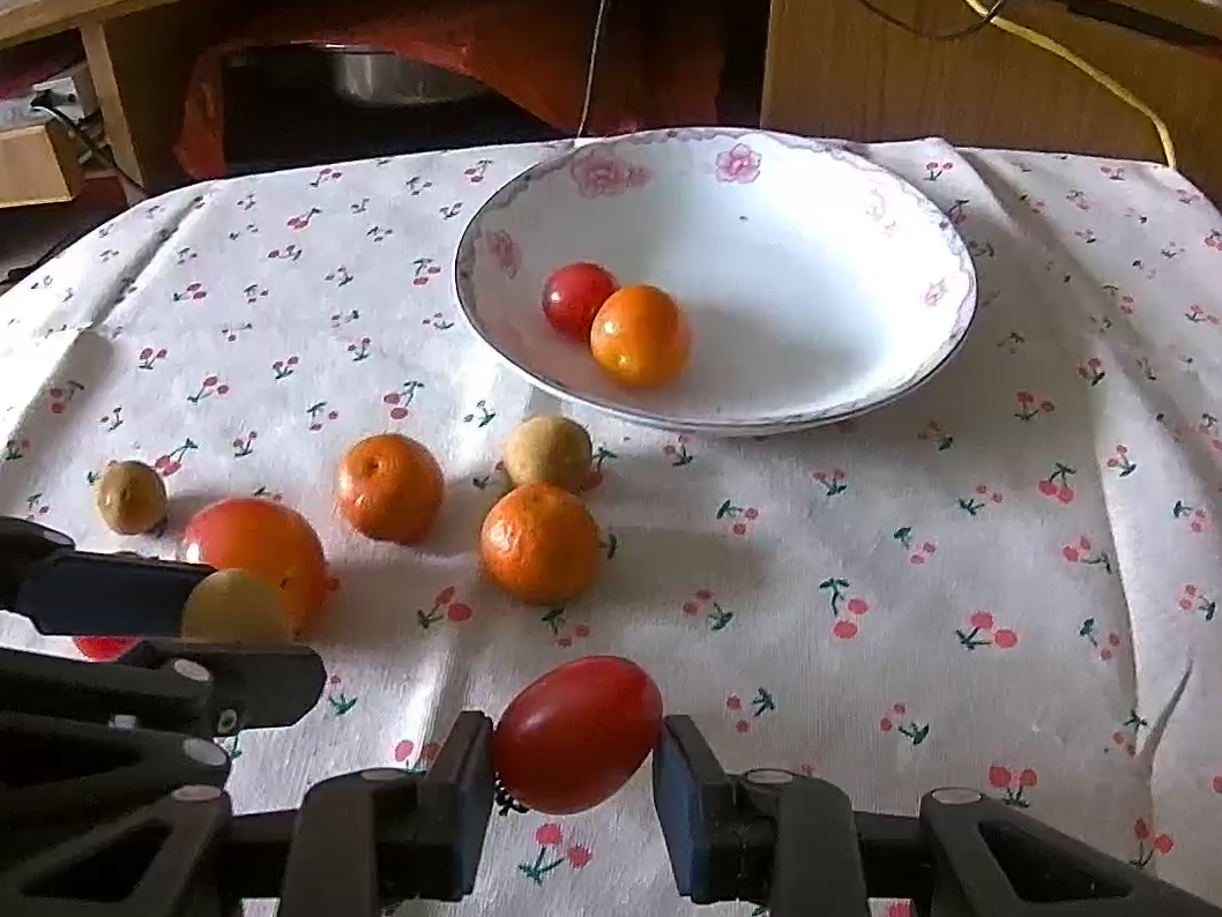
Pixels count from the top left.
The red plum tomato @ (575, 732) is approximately 0.029m in width.
